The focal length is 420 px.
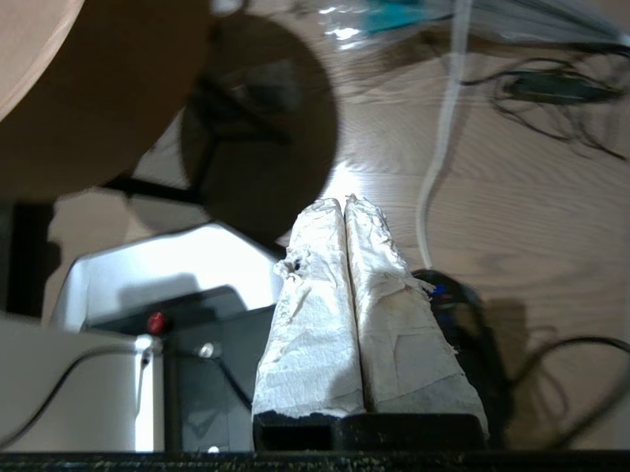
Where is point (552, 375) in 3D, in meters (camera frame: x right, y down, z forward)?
(0.450, 0.264, 0.799)

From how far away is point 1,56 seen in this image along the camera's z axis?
287 mm

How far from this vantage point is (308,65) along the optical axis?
0.84 meters

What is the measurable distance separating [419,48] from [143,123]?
60.0cm

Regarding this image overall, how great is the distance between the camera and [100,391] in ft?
1.18

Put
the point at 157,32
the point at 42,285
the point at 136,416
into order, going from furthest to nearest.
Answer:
1. the point at 42,285
2. the point at 136,416
3. the point at 157,32

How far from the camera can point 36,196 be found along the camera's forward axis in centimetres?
40.6

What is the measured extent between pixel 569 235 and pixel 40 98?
0.83 metres

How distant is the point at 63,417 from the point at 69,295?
39.1 centimetres

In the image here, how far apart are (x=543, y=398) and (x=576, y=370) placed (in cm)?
8.1

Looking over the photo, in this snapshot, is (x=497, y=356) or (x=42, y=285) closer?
(x=497, y=356)

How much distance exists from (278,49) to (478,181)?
47.2 cm

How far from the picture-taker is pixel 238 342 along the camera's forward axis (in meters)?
0.41

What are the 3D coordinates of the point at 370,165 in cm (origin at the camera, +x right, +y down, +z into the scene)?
(10.9, -13.9, 83.5)

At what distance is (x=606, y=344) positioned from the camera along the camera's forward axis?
777 mm

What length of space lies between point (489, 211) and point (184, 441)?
25.64 inches

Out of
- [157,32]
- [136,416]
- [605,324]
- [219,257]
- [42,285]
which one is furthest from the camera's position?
[42,285]

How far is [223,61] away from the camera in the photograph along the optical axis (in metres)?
0.87

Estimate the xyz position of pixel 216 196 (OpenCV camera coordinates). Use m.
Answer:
(-0.209, -0.084, 0.892)

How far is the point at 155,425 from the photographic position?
39.5 centimetres

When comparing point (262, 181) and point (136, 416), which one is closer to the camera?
point (136, 416)

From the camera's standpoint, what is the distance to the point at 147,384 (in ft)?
1.33

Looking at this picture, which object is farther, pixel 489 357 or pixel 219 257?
pixel 489 357
